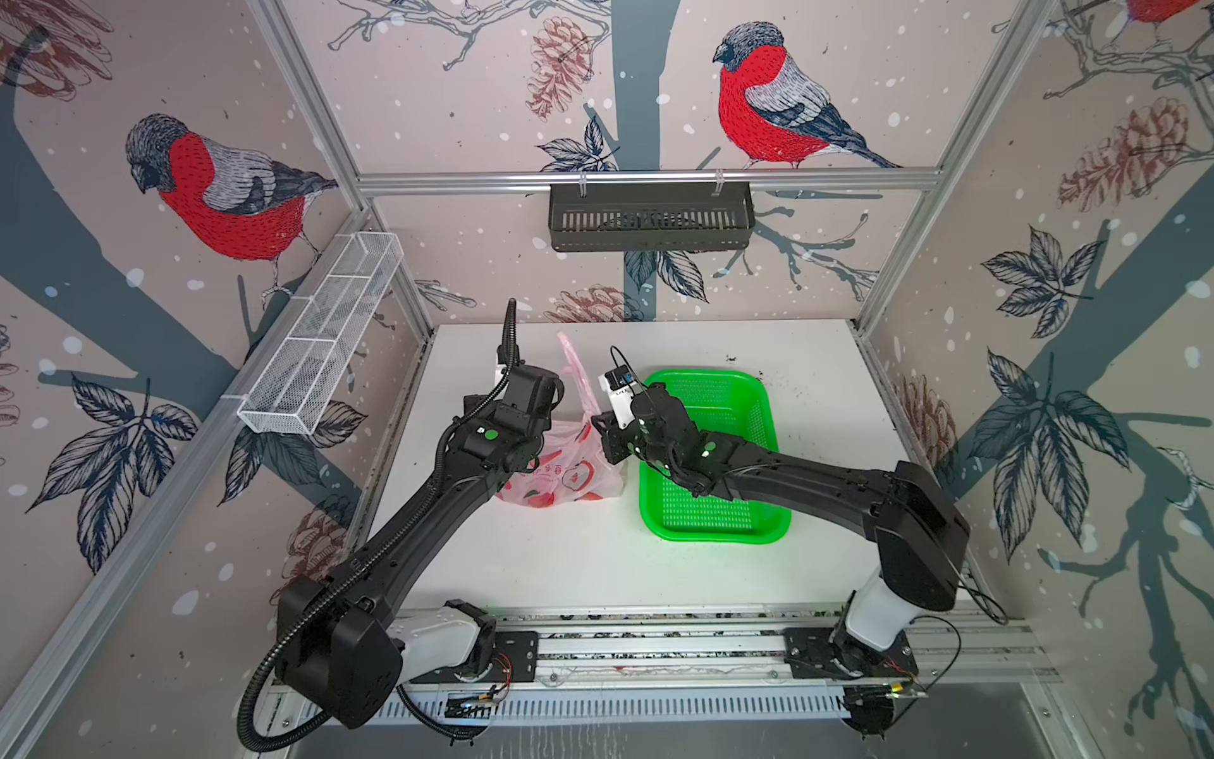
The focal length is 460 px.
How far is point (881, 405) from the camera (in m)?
1.087
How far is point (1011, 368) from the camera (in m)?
0.789
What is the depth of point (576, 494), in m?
0.880
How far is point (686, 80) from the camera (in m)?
0.863
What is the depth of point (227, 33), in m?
0.690
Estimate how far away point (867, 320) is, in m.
1.252
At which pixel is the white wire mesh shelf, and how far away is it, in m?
(320, 330), 0.810 m
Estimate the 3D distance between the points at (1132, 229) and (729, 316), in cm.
76.9
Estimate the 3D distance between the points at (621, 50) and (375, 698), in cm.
98.6
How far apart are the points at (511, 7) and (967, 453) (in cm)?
116.6
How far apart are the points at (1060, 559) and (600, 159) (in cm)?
105.8
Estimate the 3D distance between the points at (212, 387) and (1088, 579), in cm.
128.6
